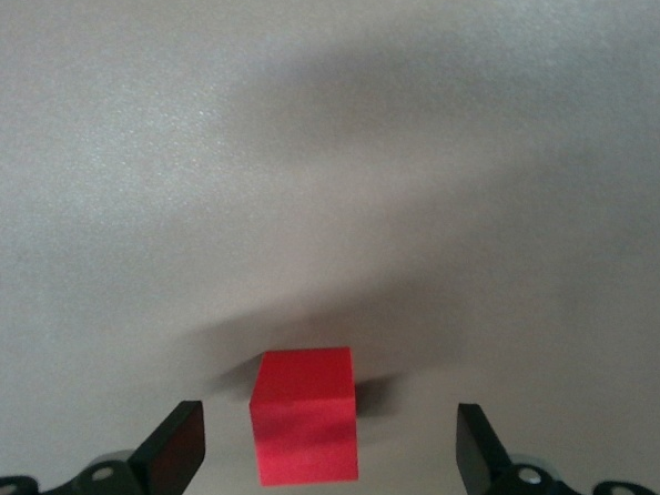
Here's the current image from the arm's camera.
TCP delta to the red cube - Left: 0.008m, up: 0.020m, back: 0.025m.
